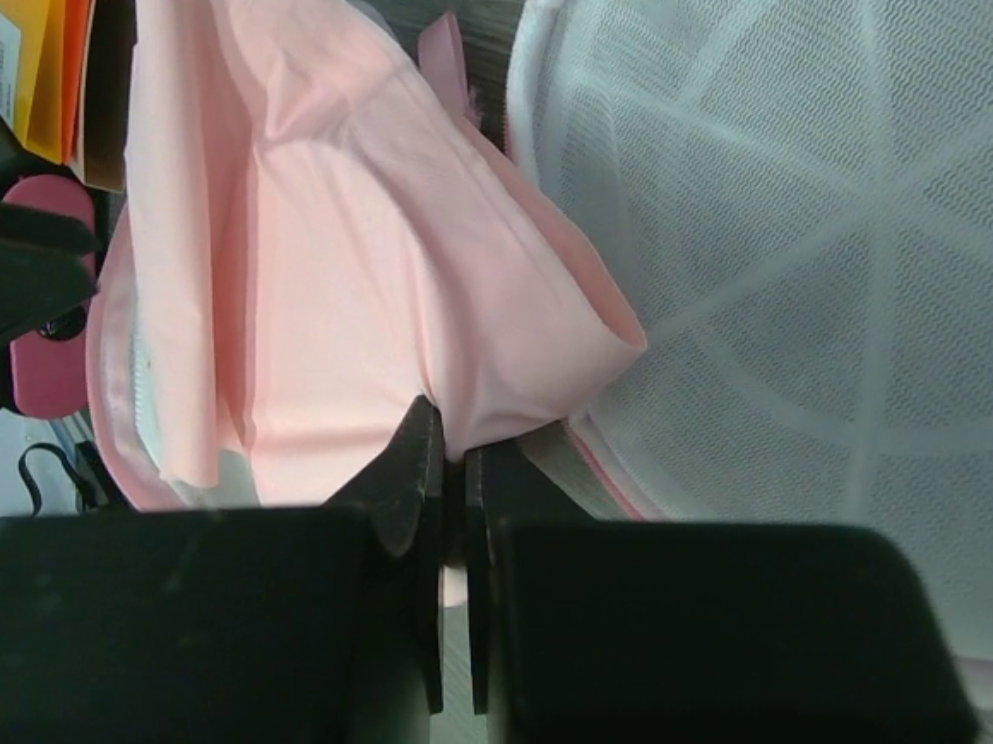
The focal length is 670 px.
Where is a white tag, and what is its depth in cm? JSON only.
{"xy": [4, 35], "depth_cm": 35.0}
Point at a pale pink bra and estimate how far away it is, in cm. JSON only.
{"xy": [336, 257], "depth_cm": 15.3}
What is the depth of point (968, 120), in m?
0.110
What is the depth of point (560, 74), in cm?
16.5
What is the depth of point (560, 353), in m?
0.119
